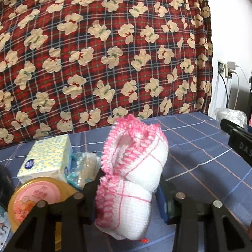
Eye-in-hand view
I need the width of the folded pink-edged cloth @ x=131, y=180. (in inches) about 1.8 inches
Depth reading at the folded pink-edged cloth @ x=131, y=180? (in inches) about 3.4 inches
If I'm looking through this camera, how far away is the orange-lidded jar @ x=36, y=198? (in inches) about 4.7 inches
